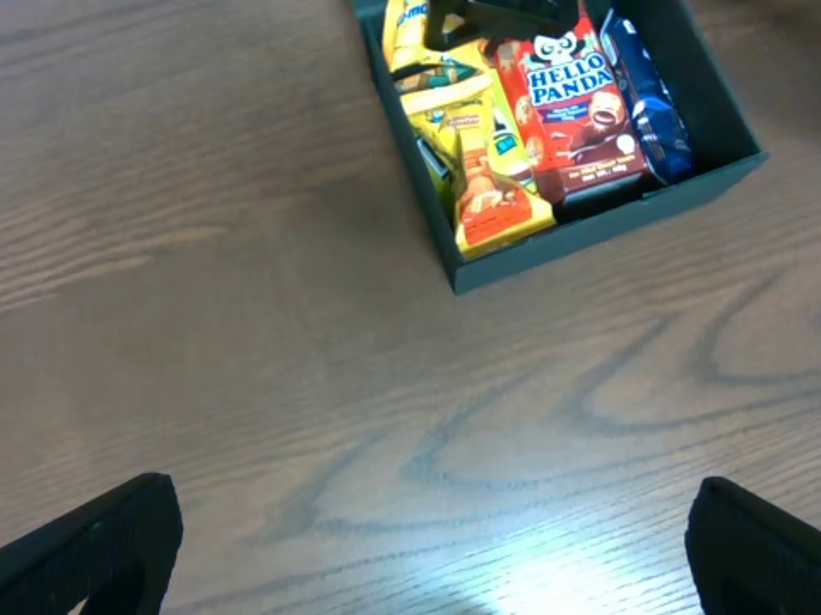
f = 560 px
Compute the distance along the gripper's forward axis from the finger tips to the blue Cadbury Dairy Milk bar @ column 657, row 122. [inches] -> About 13 inches, forward only.
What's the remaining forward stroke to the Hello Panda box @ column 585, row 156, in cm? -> Still 30 centimetres.
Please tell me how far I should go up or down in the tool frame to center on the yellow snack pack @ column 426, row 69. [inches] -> It's 2 inches up in the gripper's frame.
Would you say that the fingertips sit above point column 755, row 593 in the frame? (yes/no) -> Yes.
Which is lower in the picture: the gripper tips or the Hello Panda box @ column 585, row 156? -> In the picture, the gripper tips appear lower than the Hello Panda box @ column 585, row 156.
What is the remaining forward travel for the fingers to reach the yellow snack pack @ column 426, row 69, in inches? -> About 14 inches along the axis.
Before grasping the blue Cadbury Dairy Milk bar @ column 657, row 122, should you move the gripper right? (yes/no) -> Yes
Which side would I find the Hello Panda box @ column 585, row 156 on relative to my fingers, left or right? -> Easy: right.
